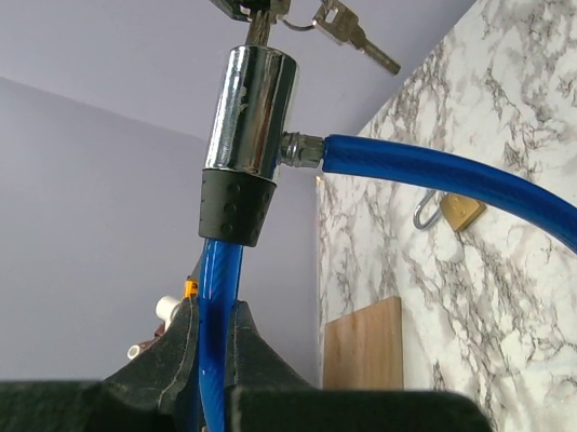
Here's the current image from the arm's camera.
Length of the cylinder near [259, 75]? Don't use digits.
Four centimetres
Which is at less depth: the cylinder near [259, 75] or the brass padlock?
The cylinder
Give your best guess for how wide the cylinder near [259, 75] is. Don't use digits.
Two centimetres
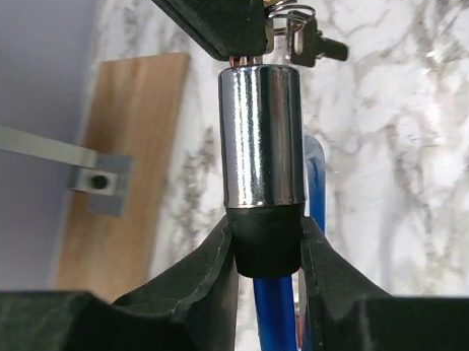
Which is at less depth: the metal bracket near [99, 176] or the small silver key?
The small silver key
